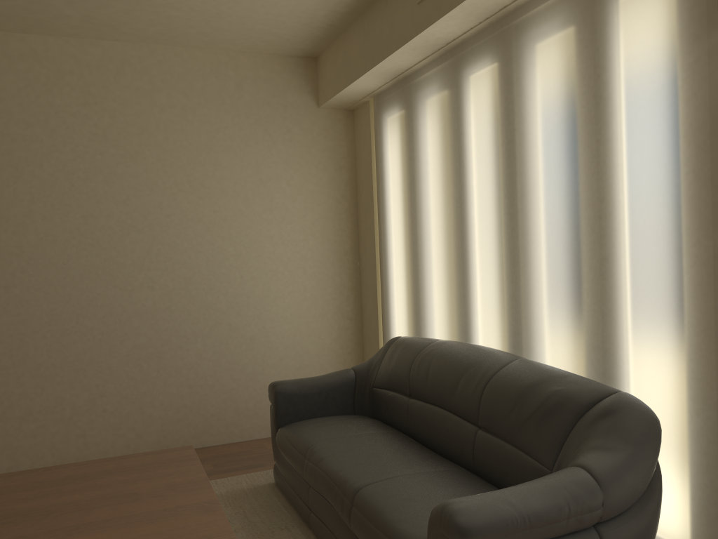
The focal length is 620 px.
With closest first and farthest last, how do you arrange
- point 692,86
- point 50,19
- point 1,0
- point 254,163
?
point 692,86 → point 1,0 → point 50,19 → point 254,163

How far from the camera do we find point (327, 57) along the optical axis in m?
4.76

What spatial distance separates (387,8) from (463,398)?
2359 millimetres

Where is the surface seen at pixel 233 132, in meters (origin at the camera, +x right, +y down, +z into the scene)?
(-0.96, -1.05, 4.77)

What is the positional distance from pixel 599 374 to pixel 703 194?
0.88 meters

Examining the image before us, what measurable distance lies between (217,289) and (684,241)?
3.37 meters

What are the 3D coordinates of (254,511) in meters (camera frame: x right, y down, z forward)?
(-0.59, 1.35, 3.47)

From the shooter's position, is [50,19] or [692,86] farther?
[50,19]

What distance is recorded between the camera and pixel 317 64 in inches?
196

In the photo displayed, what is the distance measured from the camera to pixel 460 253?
3.65 meters

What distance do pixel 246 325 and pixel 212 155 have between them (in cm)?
133

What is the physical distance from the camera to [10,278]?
421 cm

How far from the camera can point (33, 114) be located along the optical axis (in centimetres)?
425

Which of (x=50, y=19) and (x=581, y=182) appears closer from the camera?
(x=581, y=182)

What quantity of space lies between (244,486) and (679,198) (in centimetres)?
293

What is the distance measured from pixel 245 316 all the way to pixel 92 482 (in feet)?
7.30

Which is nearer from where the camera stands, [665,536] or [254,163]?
[665,536]

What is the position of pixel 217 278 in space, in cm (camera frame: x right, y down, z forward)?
(-108, 7, 473)

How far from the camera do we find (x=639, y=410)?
2194 mm

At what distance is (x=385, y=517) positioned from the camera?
7.58 ft

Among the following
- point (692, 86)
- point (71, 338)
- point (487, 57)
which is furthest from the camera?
point (71, 338)

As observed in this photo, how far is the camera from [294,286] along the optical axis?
496cm

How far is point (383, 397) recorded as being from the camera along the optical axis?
3684 mm
